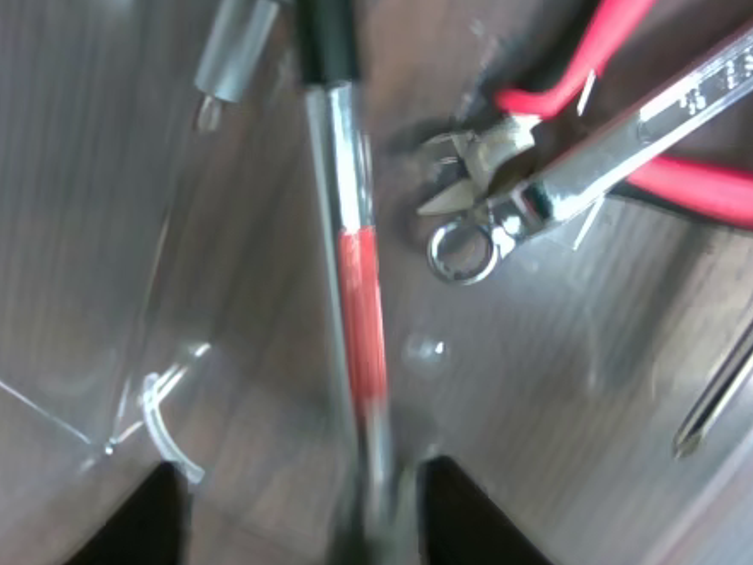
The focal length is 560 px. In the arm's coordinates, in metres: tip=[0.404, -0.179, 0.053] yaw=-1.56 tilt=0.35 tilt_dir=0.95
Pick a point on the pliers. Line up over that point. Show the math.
Pliers: at (743, 200)
Where the gripper would land: (390, 354)
Offset right in the image ≈ 0.073 m
Offset up in the image ≈ 0.047 m
Image right, in the arm's axes = (cos(yaw), sin(yaw)) = (cos(-1.56), sin(-1.56)) = (0.011, -1.000)
Image up, in the arm's axes = (-sin(yaw), cos(yaw)) = (1.000, 0.011)
Move = offset right × image right + offset up × image up = 0.073 × (0.011, -1.000) + 0.047 × (1.000, 0.011) = (0.048, -0.072) m
Target = tip + move = (0.404, -0.179) + (0.048, -0.072) = (0.452, -0.251) m
Length of the move = √(0.048² + (-0.072)²) = 0.087 m
Lined up before moving (within 0.02 m)? 0.087 ≥ 0.02, so no
